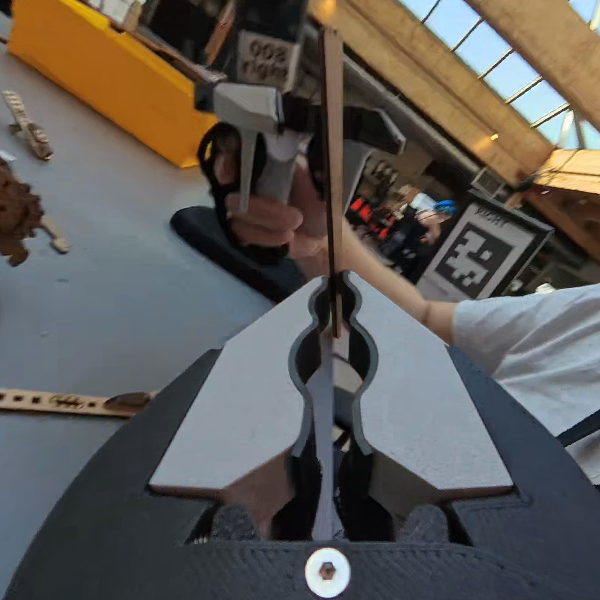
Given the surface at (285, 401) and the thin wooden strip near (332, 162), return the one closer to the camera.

Comparing the surface at (285, 401) with the thin wooden strip near (332, 162), the nearer to the camera is the surface at (285, 401).

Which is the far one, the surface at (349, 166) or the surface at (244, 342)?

Between the surface at (349, 166) and the surface at (244, 342), the object deeper in the scene is the surface at (349, 166).

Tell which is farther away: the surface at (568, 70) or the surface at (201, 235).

Of the two, the surface at (568, 70) and the surface at (201, 235), the farther is the surface at (568, 70).

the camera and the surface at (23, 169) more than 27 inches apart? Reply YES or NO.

NO

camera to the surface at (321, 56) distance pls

Seen from the camera, the surface at (321, 56) lies at a depth of 4.4 inches.

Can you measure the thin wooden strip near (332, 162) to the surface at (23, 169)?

The distance from the thin wooden strip near (332, 162) to the surface at (23, 169) is 12.8 inches.

